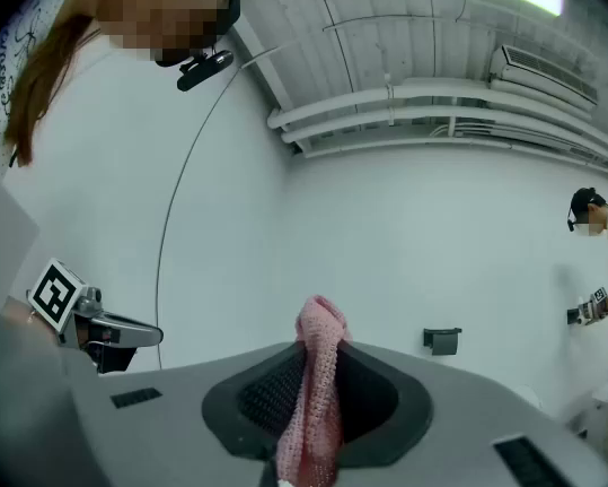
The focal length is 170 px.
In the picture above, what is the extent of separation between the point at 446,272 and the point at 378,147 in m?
1.251

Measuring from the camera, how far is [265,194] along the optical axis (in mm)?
1320

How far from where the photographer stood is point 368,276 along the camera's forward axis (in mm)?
979

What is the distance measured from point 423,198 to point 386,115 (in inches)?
27.95

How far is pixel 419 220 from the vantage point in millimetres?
987

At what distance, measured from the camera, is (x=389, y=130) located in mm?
1479

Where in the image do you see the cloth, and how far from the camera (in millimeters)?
(316, 403), 76 millimeters

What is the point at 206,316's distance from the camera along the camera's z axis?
0.750 meters

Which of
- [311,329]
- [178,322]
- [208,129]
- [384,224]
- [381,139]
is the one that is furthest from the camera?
[381,139]

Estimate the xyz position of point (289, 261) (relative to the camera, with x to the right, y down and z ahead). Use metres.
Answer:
(-0.109, 0.133, 1.256)

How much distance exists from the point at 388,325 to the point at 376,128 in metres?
1.878

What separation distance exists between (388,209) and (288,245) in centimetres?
78.7

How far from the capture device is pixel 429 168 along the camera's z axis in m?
1.117

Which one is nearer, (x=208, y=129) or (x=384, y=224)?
(x=208, y=129)

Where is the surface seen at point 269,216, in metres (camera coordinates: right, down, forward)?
(-0.277, -0.215, 1.348)

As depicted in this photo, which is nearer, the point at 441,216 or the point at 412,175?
the point at 441,216

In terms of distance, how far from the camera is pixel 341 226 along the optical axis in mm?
1206

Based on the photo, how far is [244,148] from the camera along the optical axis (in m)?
1.105
